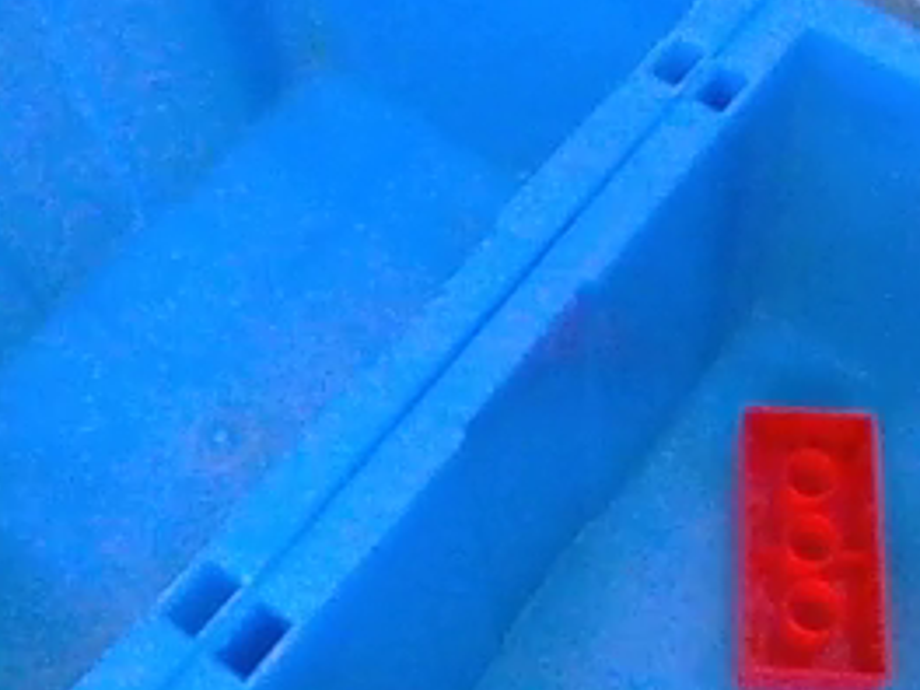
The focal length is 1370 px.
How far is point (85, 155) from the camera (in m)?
0.352
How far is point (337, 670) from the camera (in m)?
0.231
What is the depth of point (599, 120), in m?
0.266
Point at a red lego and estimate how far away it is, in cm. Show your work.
Pixel: (809, 544)
Edge pixels: (739, 553), (879, 553)
Size in the image = 879 - 739 = 140 px
True size ≈ 3.2 cm
Depth = focal length · true size / size in the image = 1370 · 3.2 / 140 = 31.3 cm
